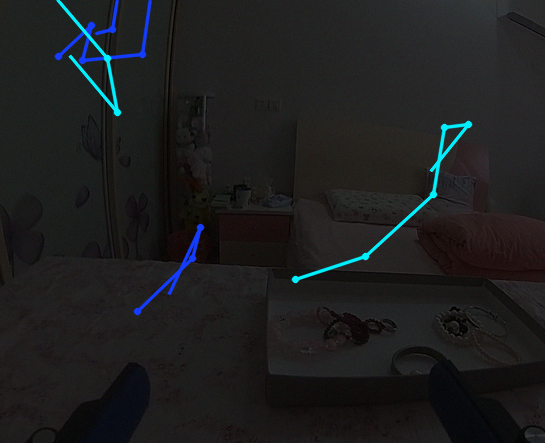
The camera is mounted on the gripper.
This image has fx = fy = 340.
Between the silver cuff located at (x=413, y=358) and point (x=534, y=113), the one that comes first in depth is the silver cuff located at (x=413, y=358).
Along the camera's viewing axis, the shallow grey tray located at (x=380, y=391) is 9.3 in out.
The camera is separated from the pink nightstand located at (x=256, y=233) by 82.3 in.
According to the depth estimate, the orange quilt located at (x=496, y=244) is 44.6 in from the camera.
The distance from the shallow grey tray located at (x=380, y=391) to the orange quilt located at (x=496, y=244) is 47.3 in.
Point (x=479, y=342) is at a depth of 12.8 in.
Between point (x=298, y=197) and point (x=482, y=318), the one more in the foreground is point (x=482, y=318).
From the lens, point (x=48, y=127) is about 39.0 in away.
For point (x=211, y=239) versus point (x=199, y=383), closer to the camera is point (x=199, y=383).
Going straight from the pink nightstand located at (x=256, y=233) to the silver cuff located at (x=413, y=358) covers 71.0 in.
